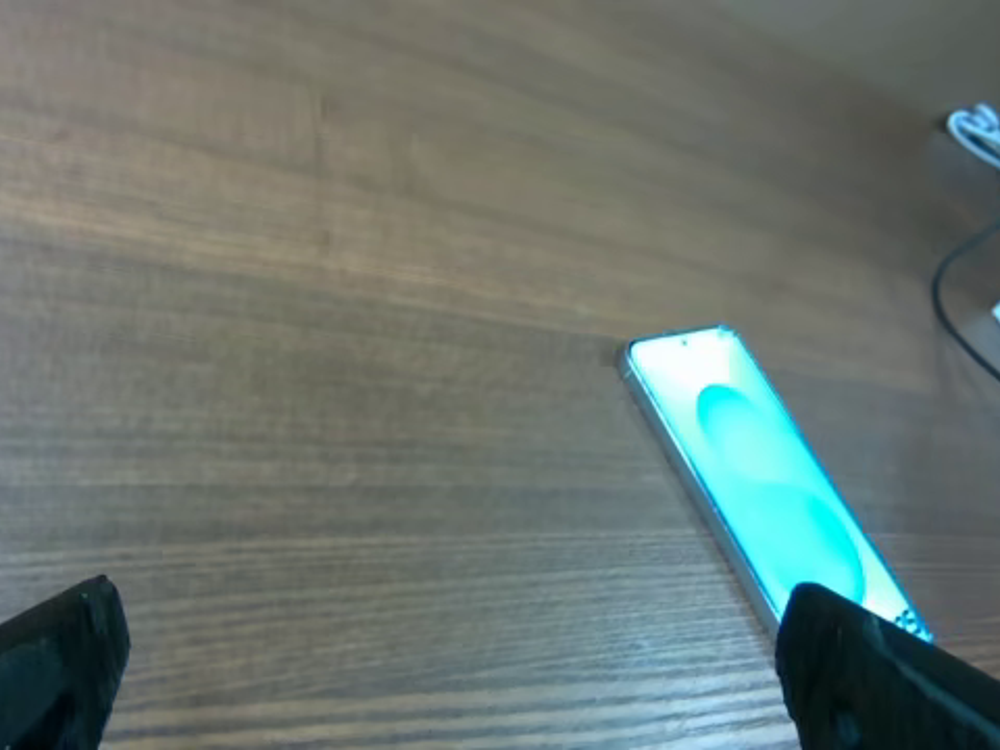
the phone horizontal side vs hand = Right
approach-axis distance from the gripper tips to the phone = 0.12 m
